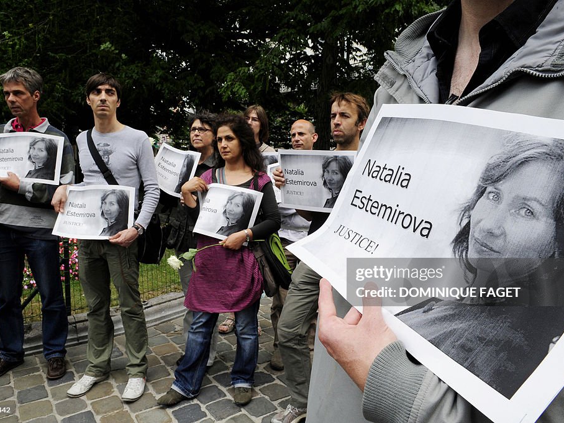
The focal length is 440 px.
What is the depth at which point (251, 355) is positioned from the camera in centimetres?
384

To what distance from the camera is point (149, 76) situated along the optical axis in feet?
34.5

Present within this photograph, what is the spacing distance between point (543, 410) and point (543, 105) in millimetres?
462

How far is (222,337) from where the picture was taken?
5.20 m

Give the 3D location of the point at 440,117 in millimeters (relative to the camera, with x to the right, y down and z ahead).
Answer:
(287, -170, 791)

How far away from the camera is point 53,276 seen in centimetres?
420

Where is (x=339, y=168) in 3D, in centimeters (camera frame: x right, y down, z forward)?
(42, -32, 322)

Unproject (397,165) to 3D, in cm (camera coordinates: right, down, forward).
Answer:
(22, -9, 85)

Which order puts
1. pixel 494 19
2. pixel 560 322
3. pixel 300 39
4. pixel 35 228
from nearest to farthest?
pixel 560 322 → pixel 494 19 → pixel 35 228 → pixel 300 39

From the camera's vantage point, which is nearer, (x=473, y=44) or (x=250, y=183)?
(x=473, y=44)

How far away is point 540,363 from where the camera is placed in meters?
0.60

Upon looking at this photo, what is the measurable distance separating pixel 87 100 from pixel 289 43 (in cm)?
606

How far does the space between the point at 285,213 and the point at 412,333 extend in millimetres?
3829

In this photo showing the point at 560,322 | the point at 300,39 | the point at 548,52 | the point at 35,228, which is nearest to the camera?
the point at 560,322

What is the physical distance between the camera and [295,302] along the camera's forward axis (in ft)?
11.3

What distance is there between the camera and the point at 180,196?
4389 mm

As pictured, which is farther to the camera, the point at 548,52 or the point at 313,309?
the point at 313,309

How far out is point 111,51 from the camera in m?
10.4

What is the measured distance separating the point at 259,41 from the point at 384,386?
41.3 feet

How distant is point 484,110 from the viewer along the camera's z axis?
722mm

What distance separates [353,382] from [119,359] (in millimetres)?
4200

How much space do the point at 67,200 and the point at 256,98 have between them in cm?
700

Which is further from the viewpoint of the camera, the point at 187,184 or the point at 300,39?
the point at 300,39
